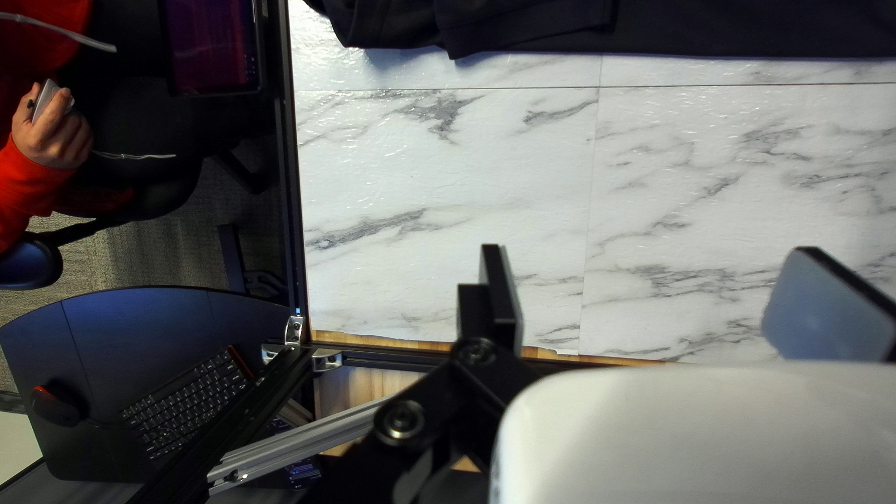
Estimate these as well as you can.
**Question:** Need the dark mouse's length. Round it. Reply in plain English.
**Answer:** From one end to the other, the dark mouse is roughly 10 cm.

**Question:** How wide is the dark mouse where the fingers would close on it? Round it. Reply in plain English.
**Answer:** The dark mouse is approximately 7 cm in width.

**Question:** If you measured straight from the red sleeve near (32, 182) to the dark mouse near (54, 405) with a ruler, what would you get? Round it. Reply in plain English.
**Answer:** The straight-line distance between the red sleeve near (32, 182) and the dark mouse near (54, 405) is 47 cm.

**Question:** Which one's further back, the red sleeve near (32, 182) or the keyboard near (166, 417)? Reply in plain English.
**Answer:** Of the red sleeve near (32, 182) and the keyboard near (166, 417), the one with the larger depth is the keyboard.

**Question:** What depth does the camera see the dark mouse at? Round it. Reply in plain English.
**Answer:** Along the camera's viewing axis, the dark mouse is 92 cm out.

